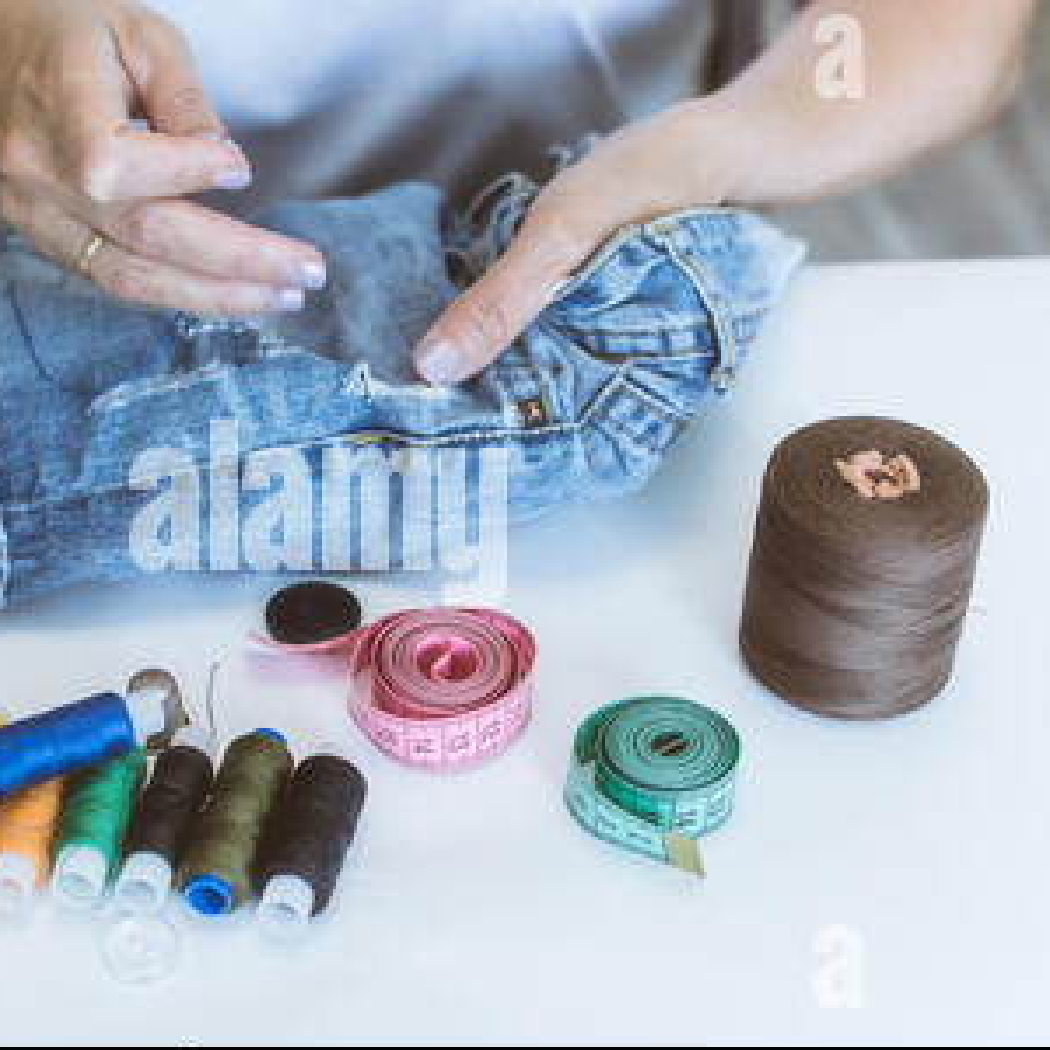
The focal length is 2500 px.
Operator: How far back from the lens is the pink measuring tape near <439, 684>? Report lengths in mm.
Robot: Somewhere near 838 mm.
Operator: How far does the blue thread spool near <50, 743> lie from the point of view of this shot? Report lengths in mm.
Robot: Estimated at 801 mm.
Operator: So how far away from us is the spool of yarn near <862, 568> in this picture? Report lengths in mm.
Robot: Estimated at 801 mm.
